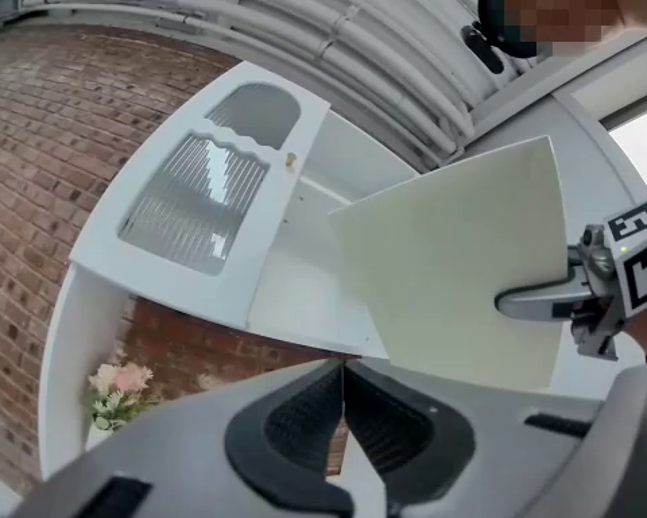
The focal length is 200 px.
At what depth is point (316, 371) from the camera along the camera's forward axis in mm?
91

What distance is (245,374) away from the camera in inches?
21.31

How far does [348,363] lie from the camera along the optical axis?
10.0cm

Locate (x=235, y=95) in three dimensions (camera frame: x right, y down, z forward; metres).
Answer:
(-0.227, -0.405, 0.412)

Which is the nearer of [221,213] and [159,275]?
[159,275]

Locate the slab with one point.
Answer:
(465, 273)

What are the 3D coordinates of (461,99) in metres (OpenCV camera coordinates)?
(1.035, -1.259, 1.126)

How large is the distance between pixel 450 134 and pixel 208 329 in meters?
1.735

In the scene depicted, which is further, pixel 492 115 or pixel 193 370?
pixel 492 115

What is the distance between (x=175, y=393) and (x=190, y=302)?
412mm

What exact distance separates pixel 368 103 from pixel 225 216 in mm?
1222

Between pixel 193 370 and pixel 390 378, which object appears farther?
pixel 193 370

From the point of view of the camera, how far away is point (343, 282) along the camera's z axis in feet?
2.306

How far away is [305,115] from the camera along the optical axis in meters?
0.485

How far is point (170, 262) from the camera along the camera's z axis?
0.273m

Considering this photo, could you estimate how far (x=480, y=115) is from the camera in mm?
1055

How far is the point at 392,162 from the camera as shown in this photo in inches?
27.18

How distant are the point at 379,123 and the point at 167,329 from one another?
5.139ft
